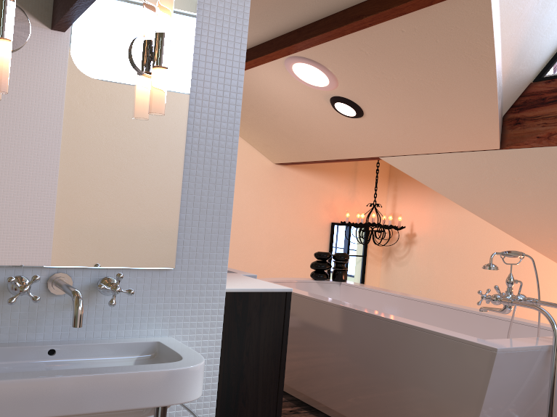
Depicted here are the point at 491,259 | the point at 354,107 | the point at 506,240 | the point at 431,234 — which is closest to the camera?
the point at 491,259

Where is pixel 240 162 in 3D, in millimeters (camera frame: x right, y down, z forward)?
(-336, -413, 5725)

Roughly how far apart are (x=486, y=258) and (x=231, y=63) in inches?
161

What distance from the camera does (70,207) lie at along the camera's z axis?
1615mm

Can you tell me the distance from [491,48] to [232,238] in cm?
327

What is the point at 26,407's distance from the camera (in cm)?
128

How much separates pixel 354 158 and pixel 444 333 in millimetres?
2305

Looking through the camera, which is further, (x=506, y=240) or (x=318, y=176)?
(x=318, y=176)

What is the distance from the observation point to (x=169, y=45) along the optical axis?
5.44 feet

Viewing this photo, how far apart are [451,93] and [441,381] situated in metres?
1.52

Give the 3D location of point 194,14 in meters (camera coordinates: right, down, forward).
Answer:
(-0.23, -0.54, 1.78)

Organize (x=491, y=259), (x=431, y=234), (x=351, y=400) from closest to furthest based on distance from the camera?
1. (x=491, y=259)
2. (x=351, y=400)
3. (x=431, y=234)

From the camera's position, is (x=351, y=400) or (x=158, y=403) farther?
(x=351, y=400)

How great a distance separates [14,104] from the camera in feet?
5.07

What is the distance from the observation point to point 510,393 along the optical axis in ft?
8.43

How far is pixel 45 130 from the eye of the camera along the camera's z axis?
158 cm

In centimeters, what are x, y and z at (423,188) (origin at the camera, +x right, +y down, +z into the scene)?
(137, -19, 611)

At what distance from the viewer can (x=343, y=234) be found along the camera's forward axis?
6302 mm

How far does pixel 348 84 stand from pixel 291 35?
499 millimetres

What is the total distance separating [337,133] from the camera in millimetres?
4587

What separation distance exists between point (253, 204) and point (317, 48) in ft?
7.79

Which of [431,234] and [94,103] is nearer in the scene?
[94,103]

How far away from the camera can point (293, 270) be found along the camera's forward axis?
6040mm
